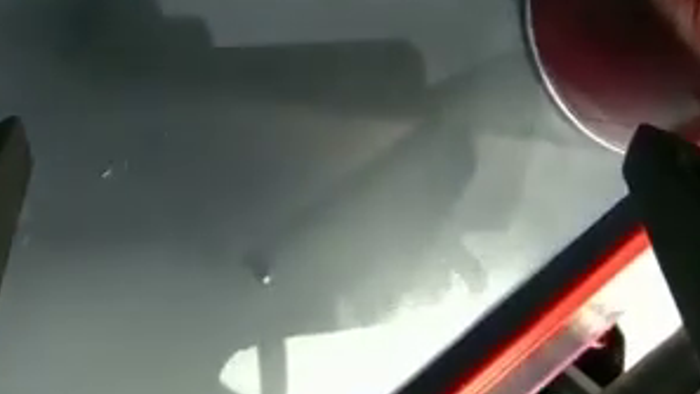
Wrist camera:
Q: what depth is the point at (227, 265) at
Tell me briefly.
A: The distance between the lens and the point at (227, 265) is 15.9 centimetres.
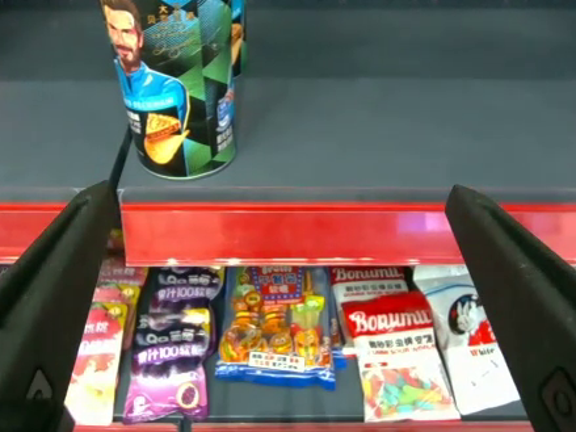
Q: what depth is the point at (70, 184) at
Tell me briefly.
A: The distance between the lens and the point at (70, 184) is 26.1 centimetres.
